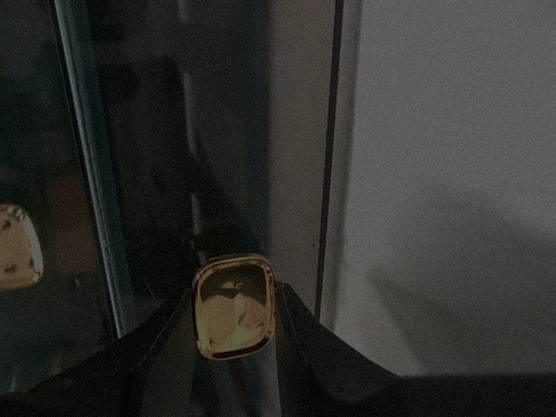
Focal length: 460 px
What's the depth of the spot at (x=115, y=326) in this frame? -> Roughly 23.5 centimetres.
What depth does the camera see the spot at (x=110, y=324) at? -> Roughly 23.5 centimetres.
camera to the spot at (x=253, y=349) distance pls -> Roughly 14.0 centimetres.
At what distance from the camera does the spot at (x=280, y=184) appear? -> Roughly 20.2 centimetres.
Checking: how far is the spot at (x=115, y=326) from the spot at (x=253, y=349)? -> Roughly 12.5 centimetres.
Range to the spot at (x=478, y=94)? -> Roughly 9.4 centimetres.
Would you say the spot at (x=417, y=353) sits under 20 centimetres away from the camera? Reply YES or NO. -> YES.
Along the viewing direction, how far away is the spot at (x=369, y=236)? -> Roughly 13.9 centimetres.
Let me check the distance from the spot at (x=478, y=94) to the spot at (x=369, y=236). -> Roughly 5.6 centimetres.
